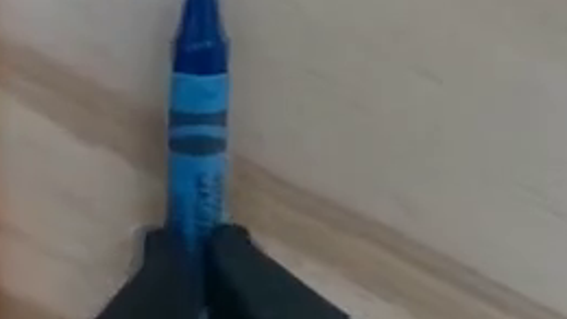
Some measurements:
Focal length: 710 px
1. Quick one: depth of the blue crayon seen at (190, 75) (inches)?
Its depth is about 3.8 in.
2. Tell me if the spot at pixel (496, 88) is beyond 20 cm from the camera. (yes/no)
no
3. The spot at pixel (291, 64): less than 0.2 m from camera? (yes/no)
yes
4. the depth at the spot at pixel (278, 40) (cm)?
About 10.1 cm.
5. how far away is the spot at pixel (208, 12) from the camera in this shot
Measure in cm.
About 9.6 cm from the camera.
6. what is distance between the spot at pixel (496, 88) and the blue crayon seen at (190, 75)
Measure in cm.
About 4.2 cm.
